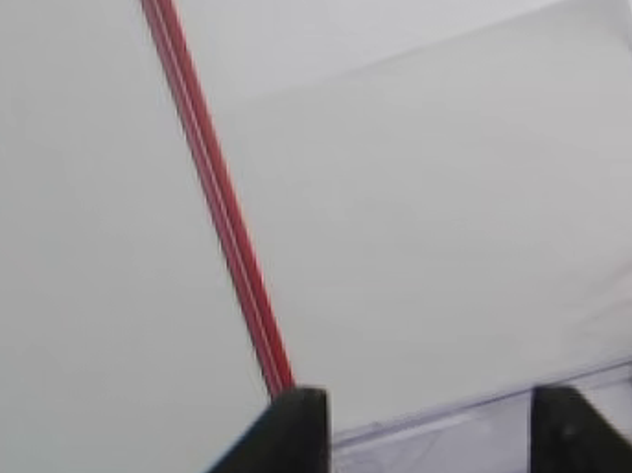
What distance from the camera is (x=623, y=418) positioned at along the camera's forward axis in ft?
1.036

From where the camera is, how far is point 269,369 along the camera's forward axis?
0.337 m

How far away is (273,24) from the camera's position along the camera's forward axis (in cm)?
32.3

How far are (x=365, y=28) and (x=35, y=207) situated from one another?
0.450ft

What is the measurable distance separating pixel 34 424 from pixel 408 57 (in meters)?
0.196

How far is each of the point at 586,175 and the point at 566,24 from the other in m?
0.053

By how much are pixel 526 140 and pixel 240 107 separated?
0.102m

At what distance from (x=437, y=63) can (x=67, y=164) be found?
0.457 ft

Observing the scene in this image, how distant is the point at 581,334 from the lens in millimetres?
316

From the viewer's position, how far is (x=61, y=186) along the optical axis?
13.53 inches

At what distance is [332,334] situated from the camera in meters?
0.332

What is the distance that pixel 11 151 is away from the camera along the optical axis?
0.345m

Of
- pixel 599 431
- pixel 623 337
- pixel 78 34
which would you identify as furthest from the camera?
pixel 78 34

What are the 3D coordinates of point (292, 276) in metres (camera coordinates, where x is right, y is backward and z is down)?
(-0.009, -0.332, 0.015)

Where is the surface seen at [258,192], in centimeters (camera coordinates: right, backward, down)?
(-2.0, -33.1, -1.6)

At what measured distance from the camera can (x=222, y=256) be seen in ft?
1.103

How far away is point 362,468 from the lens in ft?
1.101

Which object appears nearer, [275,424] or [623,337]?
[275,424]

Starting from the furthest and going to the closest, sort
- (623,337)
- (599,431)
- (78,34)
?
(78,34) → (623,337) → (599,431)

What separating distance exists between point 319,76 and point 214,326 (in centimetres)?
10.0

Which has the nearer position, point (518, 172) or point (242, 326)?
point (518, 172)

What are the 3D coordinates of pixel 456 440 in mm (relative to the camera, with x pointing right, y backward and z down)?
(51, -328, 75)

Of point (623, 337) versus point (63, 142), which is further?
point (63, 142)
